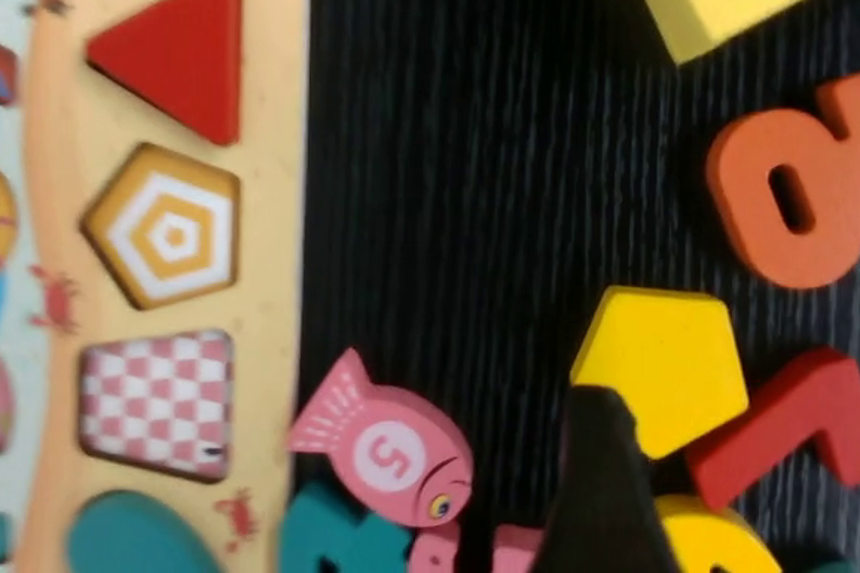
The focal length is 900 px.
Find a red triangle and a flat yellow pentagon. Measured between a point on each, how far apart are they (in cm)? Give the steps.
Red triangle: at (176, 54), depth ≈ 18.5 cm
Flat yellow pentagon: at (662, 366), depth ≈ 17.2 cm
Gap in the image plane ≈ 11.4 cm
Depth gap = 18.5 - 17.2 = 1.3 cm
Straight-line distance = √(gap in the image plane² + depth gap²) = √(11.4² + 1.3²) = 11.5 cm
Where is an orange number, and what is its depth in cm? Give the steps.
Location: (816, 194)
Edge pixels: (784, 108), (849, 268)
Span in pixels = √((849 - 784)² + (268 - 108)²) = 173 px
Actual span ≈ 3.3 cm
Distance from the camera = focal length · actual span / span in pixels = 900 · 3.3 / 173 = 17.2 cm
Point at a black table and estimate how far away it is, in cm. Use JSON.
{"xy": [466, 157], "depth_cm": 18.8}
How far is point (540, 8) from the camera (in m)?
0.186
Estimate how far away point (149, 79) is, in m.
0.185
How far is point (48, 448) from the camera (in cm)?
19.5
